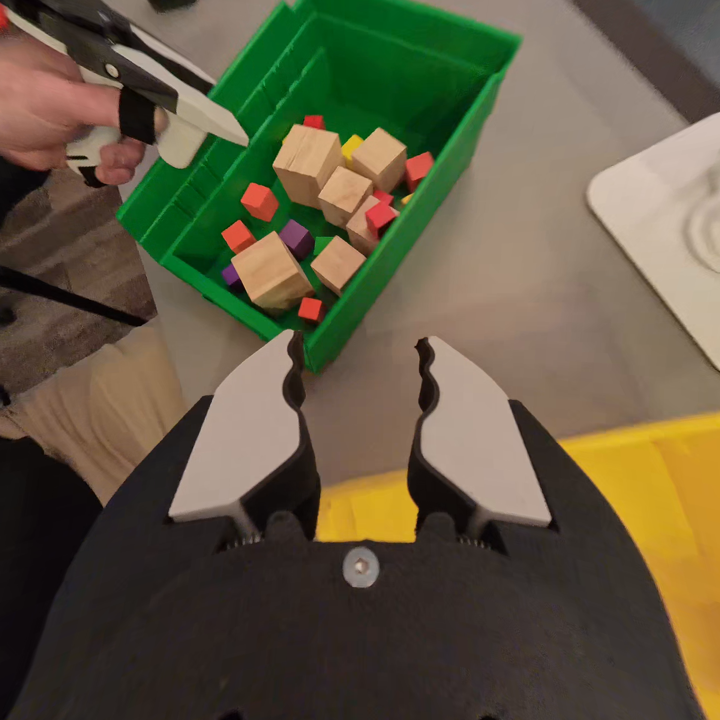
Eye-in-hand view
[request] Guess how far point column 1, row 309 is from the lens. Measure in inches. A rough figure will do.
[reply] around 50 inches
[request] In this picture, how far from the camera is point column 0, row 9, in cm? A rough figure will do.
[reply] around 18 centimetres
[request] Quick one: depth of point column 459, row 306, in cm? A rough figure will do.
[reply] around 30 centimetres
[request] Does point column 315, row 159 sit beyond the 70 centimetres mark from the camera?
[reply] no
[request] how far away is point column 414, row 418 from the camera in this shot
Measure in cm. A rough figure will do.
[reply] around 28 centimetres
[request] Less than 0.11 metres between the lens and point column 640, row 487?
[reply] no
